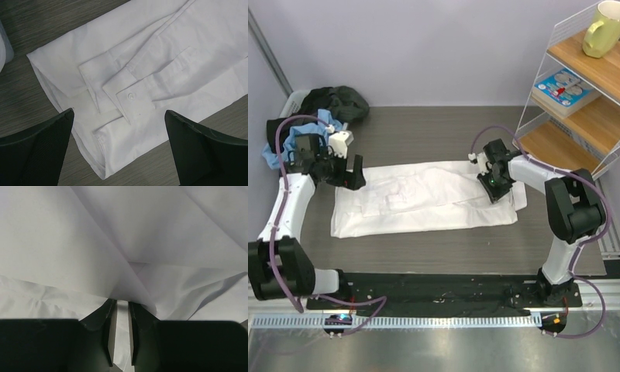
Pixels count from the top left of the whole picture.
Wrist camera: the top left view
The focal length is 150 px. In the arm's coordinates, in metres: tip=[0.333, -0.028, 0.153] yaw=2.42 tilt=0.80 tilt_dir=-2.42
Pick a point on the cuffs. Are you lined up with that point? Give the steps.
Cuffs: pixel (130, 96)
Where the gripper would land, going straight down: (112, 97)
Gap right in the picture ≈ 0.033 m
Gap up in the picture ≈ 0.001 m
Picture right, in the arm's axes = (cos(yaw), sin(yaw)) = (cos(2.42), sin(2.42)) = (-0.751, 0.661)
Picture up, in the arm's axes = (-sin(yaw), cos(yaw)) = (-0.661, -0.751)
Move = gap right × picture right + gap up × picture up = 0.033 × (-0.751, 0.661) + 0.001 × (-0.661, -0.751) = (-0.025, 0.021) m
Goal = tip + move = (0.333, -0.028) + (-0.025, 0.021) = (0.308, -0.007) m
Distance to move = √((-0.025)² + 0.021²) = 0.033 m
Lined up (within 0.02 m)? 0.033 ≥ 0.02, so no
